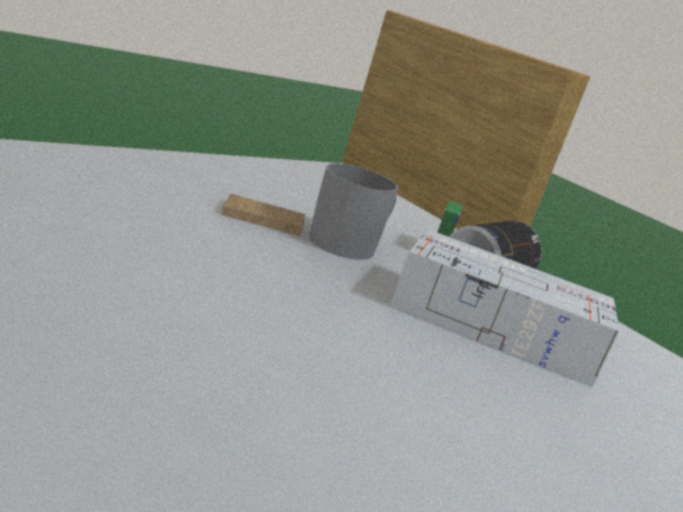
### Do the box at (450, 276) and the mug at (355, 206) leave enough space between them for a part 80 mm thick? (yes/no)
no

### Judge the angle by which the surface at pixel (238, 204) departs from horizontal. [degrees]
2°

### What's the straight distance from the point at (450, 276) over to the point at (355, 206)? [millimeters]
147 mm

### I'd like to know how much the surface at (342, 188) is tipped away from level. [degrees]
90°

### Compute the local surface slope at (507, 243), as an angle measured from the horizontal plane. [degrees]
41°

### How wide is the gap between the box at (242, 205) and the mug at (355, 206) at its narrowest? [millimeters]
9 mm

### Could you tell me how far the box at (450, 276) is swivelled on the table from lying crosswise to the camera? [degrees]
18°

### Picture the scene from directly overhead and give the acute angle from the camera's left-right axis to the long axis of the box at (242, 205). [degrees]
1°

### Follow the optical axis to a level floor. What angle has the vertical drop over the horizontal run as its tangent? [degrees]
20°

